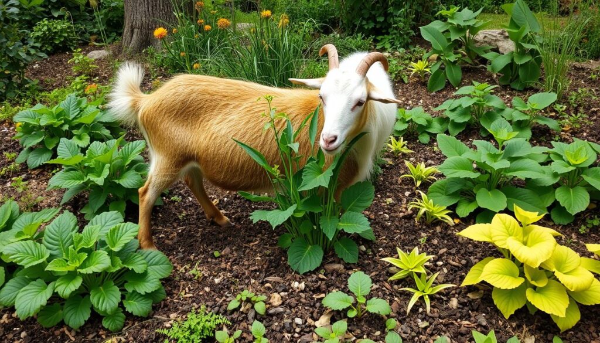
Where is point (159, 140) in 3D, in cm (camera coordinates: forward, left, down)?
(314, 111, -24)

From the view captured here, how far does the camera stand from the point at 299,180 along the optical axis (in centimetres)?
278

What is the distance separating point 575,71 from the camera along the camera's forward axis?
207 inches

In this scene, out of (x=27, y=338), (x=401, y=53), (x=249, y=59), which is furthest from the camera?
(x=401, y=53)

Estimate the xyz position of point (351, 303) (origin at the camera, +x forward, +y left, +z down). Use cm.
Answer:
(256, -33, 85)

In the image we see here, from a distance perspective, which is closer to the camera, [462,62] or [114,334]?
[114,334]

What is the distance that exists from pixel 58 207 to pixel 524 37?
216 inches

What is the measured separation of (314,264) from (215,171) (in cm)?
107

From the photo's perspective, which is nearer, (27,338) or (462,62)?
(27,338)

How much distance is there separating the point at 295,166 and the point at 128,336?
162cm

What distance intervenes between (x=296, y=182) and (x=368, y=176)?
39.9 inches

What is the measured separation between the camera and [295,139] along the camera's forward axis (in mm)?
3072

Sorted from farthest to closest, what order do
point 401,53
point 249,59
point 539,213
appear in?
point 401,53 > point 249,59 > point 539,213

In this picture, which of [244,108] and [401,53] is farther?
[401,53]

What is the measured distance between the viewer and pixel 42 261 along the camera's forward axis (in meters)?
2.52

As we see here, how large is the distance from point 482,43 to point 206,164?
4.50 m

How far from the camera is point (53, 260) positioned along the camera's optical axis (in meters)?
2.56

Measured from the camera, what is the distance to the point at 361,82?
8.43 ft

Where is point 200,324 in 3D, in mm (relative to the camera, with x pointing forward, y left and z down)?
(2545, 633, 974)

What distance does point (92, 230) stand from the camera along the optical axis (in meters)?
2.68

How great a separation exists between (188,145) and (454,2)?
22.5 feet

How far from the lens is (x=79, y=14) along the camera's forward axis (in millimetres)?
8164

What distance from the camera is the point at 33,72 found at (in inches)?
258
